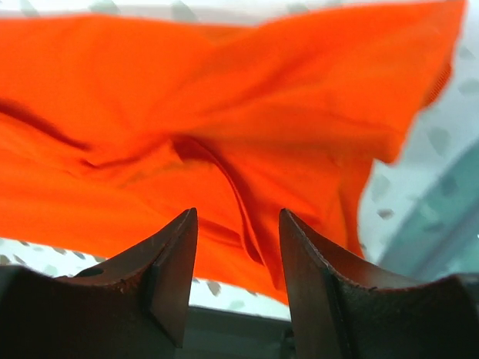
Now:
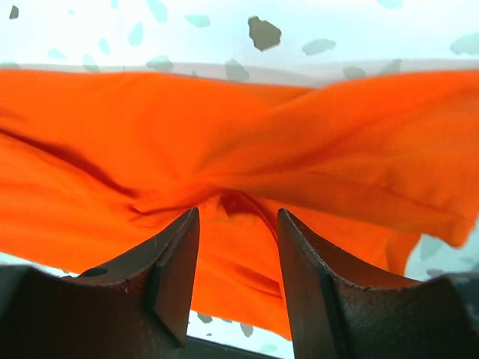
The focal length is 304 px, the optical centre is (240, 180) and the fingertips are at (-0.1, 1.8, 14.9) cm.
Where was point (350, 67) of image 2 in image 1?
[293, 3]
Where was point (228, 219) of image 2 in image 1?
[183, 165]
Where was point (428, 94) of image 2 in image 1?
[367, 27]
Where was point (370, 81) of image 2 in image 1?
[312, 15]
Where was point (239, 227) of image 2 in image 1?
[195, 175]
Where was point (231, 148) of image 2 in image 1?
[181, 90]
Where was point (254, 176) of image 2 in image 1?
[205, 118]
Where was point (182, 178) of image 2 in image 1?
[133, 126]
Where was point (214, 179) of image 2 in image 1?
[166, 125]
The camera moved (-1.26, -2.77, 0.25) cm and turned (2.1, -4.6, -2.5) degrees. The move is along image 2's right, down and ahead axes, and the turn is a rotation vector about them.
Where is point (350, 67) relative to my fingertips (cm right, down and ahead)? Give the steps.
In image 1: (293, 3)
Lens distortion: small
Without the rotation = (293, 3) rotated by (-2.1, 4.6, 2.5) degrees = (325, 18)
Disparity in y = 18 - 67 = -49 px
Pixels from centre = 18 - 180 = -162 px
Depth = (focal length * move down - pixels from centre * move ahead) / disparity = (304 * (-2.77) - (-162) * 0.25) / (-49) = (-842.08 - (-40.5)) / (-49) = -801.58 / (-49) = 16.4 cm
Right of the camera = (x - centre x) * depth / focal length = (350 - 240) * 16.4 / 304 = 5.9 cm
Down from the camera = (y - centre y) * depth / focal length = (67 - 180) * 16.4 / 304 = -6.1 cm
Offset = (right, down, depth) - fingertips = (5.9, -6.1, 16.4) - (-0.1, 1.8, 14.9) = (6.0, -7.9, 1.5) cm
Between the fingers? no
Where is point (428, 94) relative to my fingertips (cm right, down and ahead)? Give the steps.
In image 1: (367, 27)
Lens distortion: small
Without the rotation = (367, 27) rotated by (-2.1, 4.6, 2.5) degrees = (401, 41)
Disparity in y = 41 - 94 = -53 px
Pixels from centre = 41 - 180 = -139 px
Depth = (focal length * move down - pixels from centre * move ahead) / disparity = (304 * (-2.77) - (-139) * 0.25) / (-53) = (-842.08 - (-34.75)) / (-53) = -807.33 / (-53) = 15.2 cm
Right of the camera = (x - centre x) * depth / focal length = (428 - 240) * 15.2 / 304 = 9.4 cm
Down from the camera = (y - centre y) * depth / focal length = (94 - 180) * 15.2 / 304 = -4.3 cm
Offset = (right, down, depth) - fingertips = (9.4, -4.3, 15.2) - (-0.1, 1.8, 14.9) = (9.5, -6.1, 0.3) cm
Between the fingers? no
